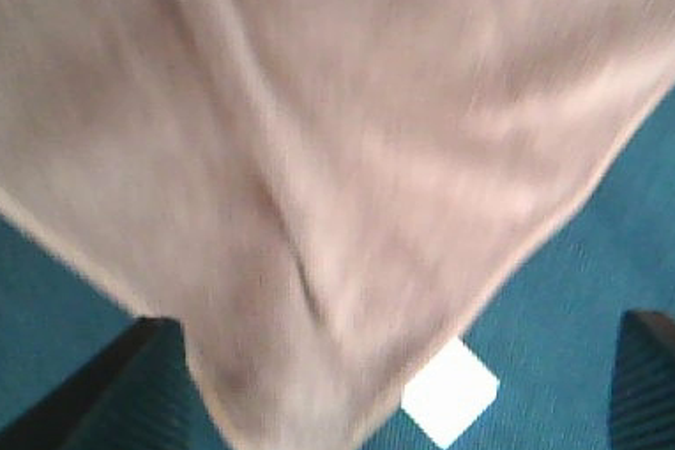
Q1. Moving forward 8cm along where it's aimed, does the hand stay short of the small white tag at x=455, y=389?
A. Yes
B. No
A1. A.

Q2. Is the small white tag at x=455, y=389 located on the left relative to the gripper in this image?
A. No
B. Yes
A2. A.

